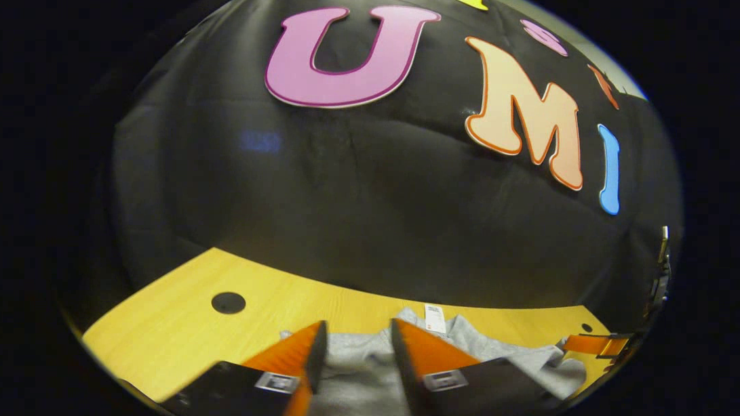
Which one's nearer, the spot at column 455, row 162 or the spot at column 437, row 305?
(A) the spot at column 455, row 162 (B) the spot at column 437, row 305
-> A
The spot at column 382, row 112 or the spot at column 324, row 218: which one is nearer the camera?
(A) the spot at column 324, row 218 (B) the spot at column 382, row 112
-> B
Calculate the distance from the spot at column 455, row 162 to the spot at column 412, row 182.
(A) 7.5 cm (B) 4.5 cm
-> A
